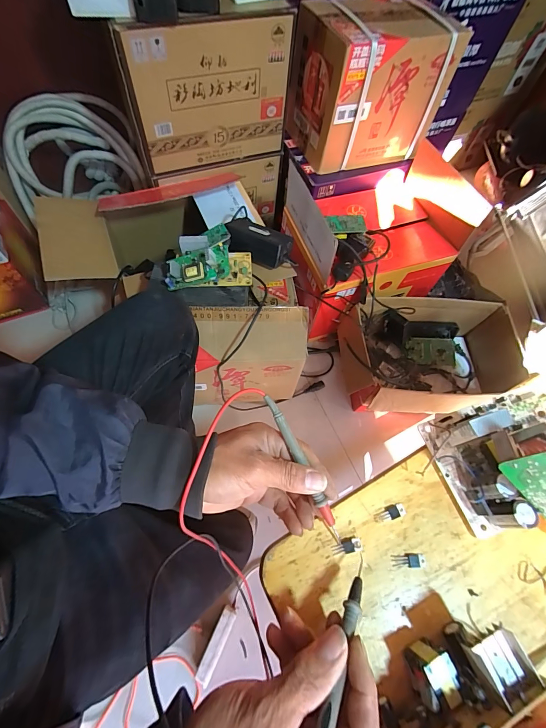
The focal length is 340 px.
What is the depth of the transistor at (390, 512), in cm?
31.7
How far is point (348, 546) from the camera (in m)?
0.30
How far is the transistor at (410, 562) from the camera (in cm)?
29.8
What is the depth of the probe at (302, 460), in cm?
31.2
